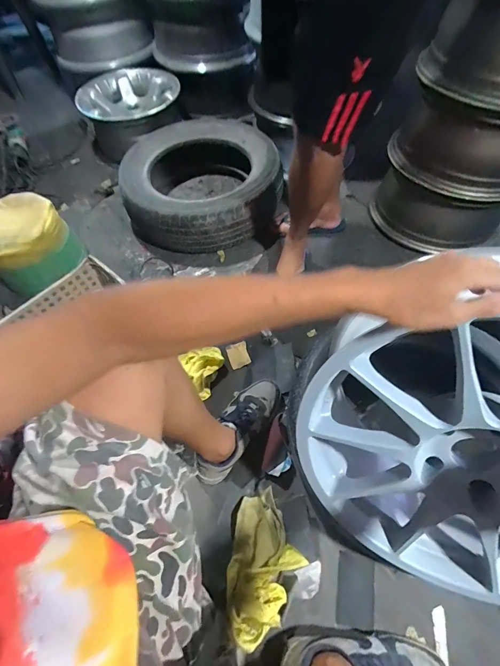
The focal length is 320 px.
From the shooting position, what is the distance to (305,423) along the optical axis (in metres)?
0.47

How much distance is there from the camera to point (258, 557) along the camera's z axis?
665 millimetres

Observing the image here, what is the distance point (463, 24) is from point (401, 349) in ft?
2.40

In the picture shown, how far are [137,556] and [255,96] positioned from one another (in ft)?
4.13

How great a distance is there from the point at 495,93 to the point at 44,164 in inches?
70.60

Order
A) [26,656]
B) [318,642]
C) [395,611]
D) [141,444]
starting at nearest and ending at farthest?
[26,656] < [141,444] < [318,642] < [395,611]

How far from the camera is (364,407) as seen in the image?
79.5 centimetres

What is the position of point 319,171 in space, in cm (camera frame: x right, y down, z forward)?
(14.6, -34.2, 67.1)

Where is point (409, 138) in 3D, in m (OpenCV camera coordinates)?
(0.473, -0.578, 0.943)

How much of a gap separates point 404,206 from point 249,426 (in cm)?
88.1

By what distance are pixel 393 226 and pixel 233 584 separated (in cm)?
112.2

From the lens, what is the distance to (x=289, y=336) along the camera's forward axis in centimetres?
92.3

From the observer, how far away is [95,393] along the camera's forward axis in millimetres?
337

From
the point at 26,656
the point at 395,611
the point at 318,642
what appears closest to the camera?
the point at 26,656

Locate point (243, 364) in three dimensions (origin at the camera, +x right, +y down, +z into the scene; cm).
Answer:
(-1.7, 8.6, 87.7)

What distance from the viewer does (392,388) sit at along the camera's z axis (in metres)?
0.41

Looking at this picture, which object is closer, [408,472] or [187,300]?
[187,300]

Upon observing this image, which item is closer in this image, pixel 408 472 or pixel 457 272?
pixel 457 272

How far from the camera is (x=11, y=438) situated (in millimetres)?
607

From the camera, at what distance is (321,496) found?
0.51m

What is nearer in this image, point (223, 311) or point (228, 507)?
point (223, 311)

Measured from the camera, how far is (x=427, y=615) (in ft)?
1.92

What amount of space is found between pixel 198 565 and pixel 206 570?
0.636ft
